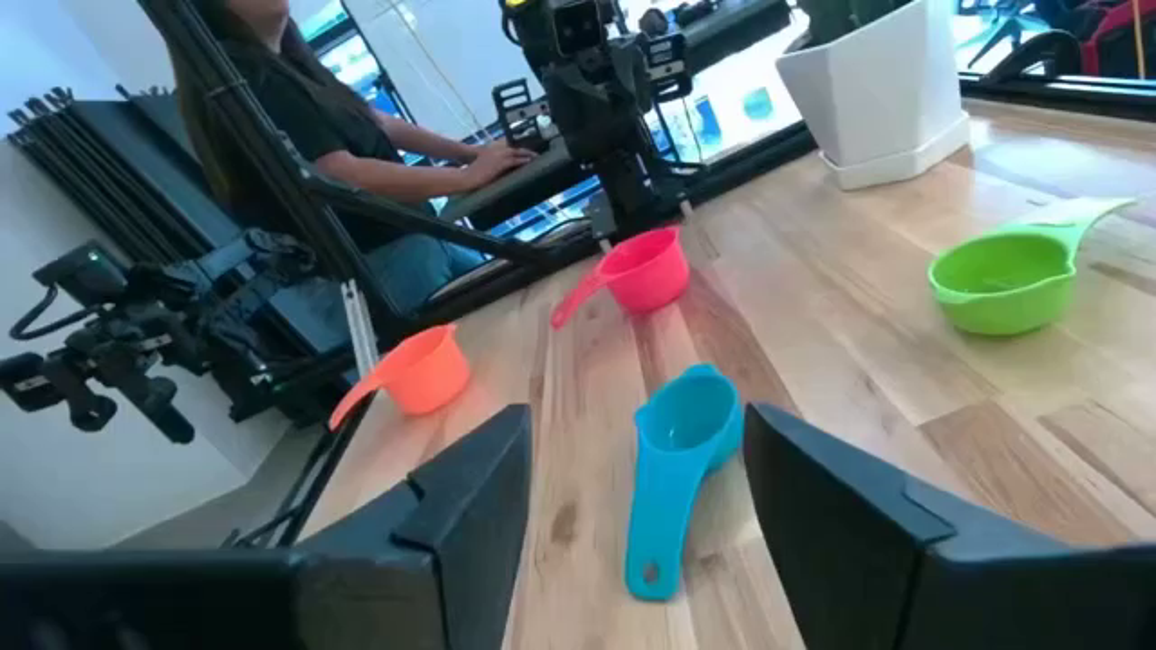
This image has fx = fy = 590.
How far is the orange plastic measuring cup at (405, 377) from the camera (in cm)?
55.8
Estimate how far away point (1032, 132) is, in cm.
48.9
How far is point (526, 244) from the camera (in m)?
0.743
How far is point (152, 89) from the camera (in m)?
2.548
